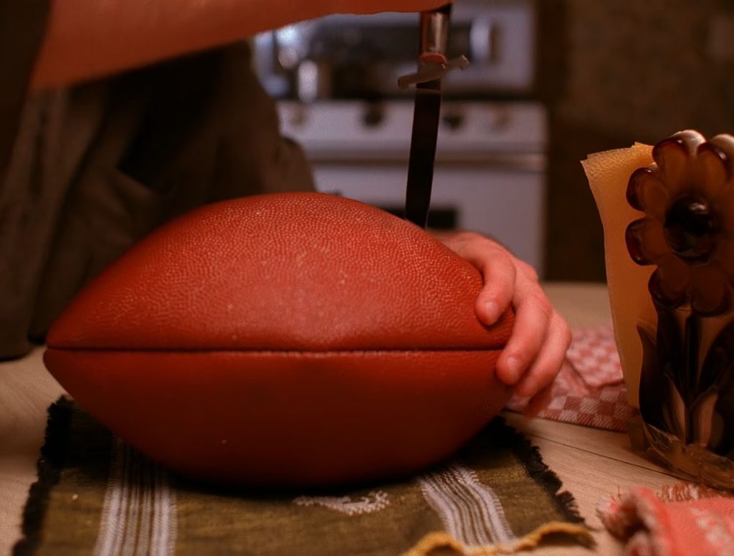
Give the depth of the brown leather football located at <283, 344> relative to the camera.
a. 95.7 inches
b. 28.8 inches
c. 52.5 inches
d. 15.8 inches
Answer: b
Looking at this photo, what's the depth of the red and white checkered cloth located at <588, 385>?
a. 24.1 inches
b. 39.5 inches
Answer: b
Find the distance between the beige paper and the camera.
a. 33.9 inches
b. 71.3 inches
c. 149.7 inches
Answer: a
What's the z-distance of pixel <664, 218> from the camera?
a. 31.1 inches
b. 56.2 inches
c. 9.5 inches
d. 17.2 inches
Answer: a
